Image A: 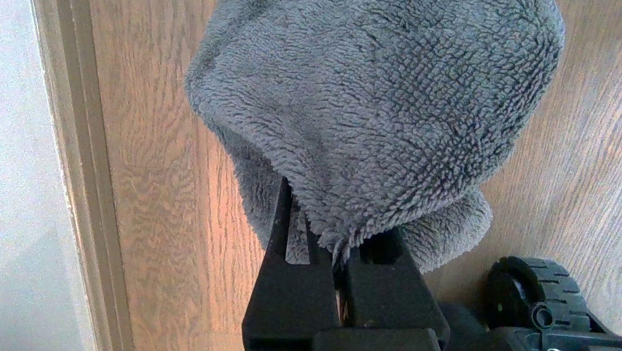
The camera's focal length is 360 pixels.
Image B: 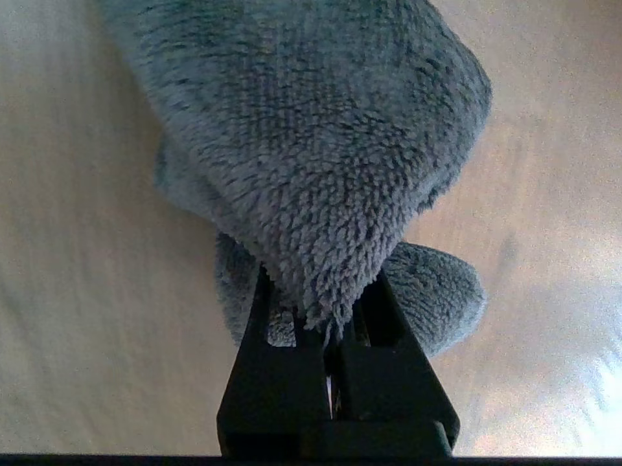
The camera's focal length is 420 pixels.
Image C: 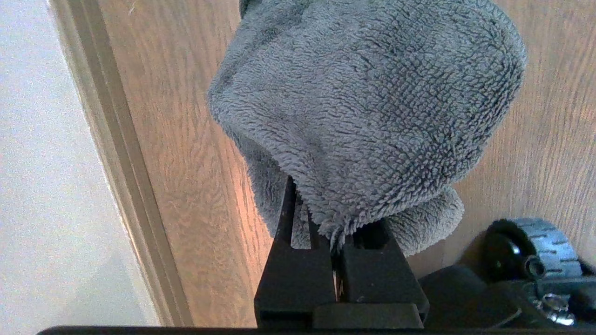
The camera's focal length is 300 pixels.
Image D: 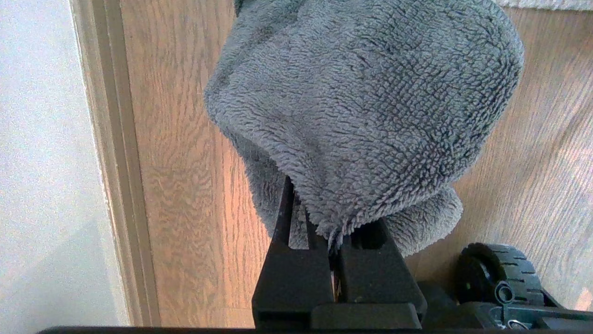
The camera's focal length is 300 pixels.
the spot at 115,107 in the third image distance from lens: 436 millimetres.
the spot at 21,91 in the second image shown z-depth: 138 millimetres.
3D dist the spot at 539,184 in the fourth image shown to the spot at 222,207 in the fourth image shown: 545 millimetres.
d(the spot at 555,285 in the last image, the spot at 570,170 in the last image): 266 millimetres.
